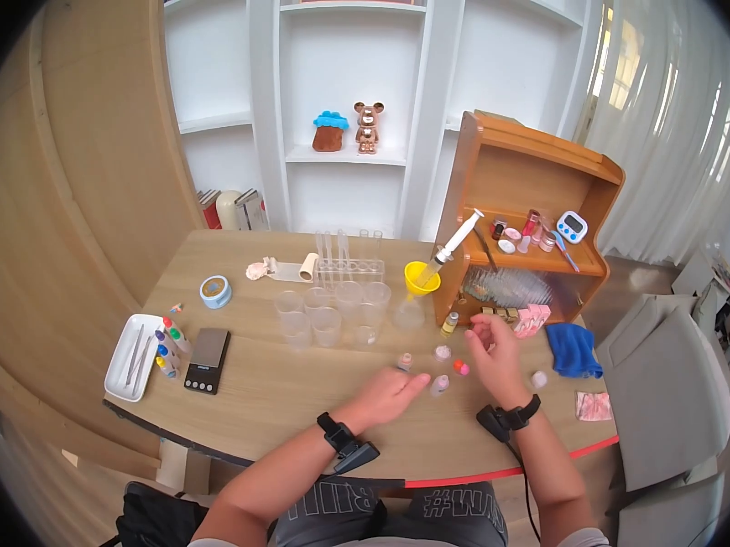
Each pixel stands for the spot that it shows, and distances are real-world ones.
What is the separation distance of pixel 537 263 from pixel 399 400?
1.071ft

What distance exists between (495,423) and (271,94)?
4.555ft

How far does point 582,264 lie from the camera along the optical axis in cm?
44.1

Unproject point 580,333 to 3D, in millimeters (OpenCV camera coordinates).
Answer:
(508, 143, 506)

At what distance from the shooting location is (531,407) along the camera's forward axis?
0.326m

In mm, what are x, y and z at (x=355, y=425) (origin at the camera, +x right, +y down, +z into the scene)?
(-15, 216, 356)

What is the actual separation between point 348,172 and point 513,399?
128.3cm

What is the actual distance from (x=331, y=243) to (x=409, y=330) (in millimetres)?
228

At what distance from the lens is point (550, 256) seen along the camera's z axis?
447 millimetres

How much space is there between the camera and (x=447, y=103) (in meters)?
1.032

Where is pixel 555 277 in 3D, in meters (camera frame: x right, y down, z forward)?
(0.455, 0.010, 0.560)

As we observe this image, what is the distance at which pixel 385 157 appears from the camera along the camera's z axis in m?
1.309

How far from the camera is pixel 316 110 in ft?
4.135

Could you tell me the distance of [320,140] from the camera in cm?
127.5

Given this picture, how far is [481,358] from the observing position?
1.206 feet

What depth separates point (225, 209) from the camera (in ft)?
4.942
